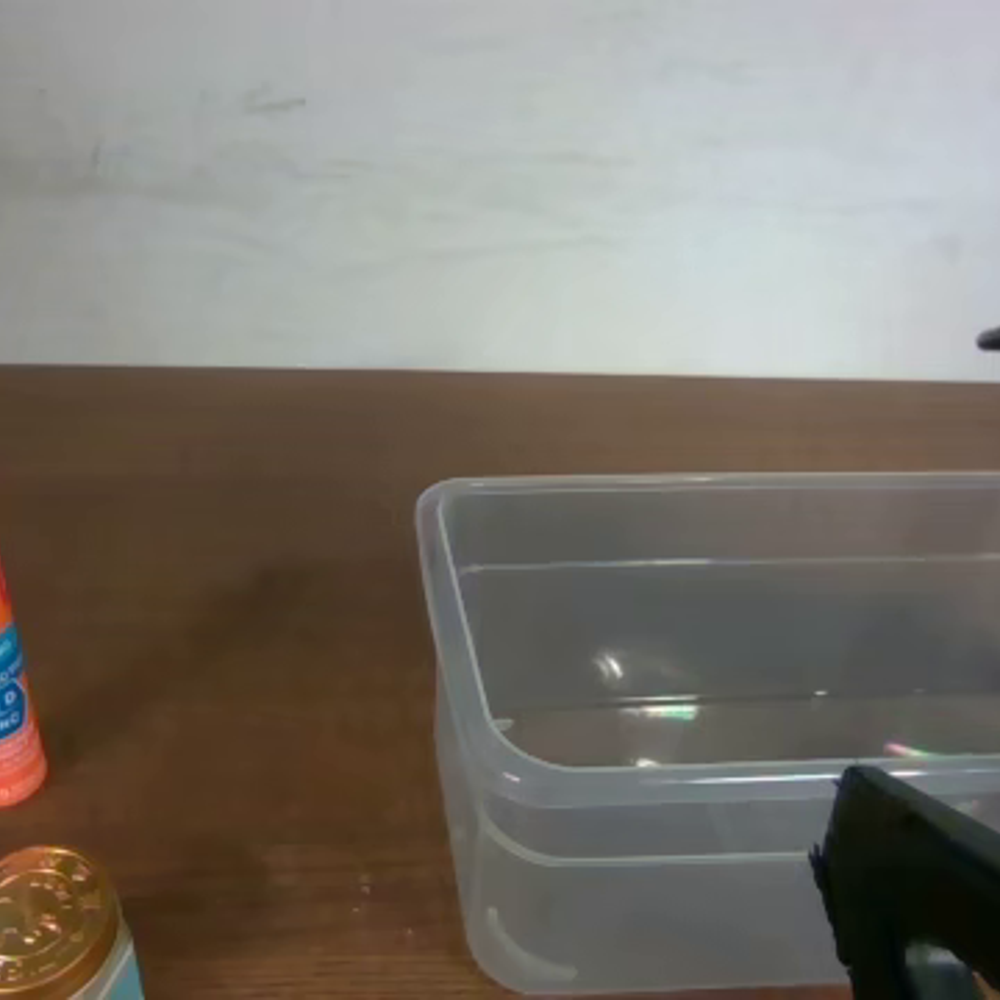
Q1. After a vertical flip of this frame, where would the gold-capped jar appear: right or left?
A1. Left.

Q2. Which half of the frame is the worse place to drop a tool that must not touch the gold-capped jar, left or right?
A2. Left.

